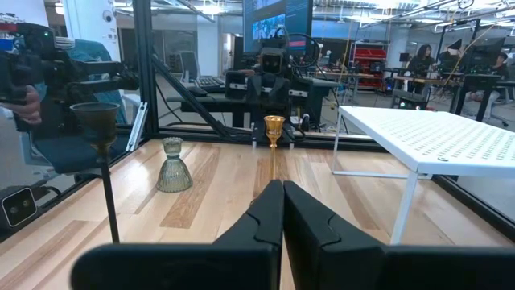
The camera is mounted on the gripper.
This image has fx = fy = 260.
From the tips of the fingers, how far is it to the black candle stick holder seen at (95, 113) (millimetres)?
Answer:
About 152 millimetres from the black candle stick holder seen at (95, 113).
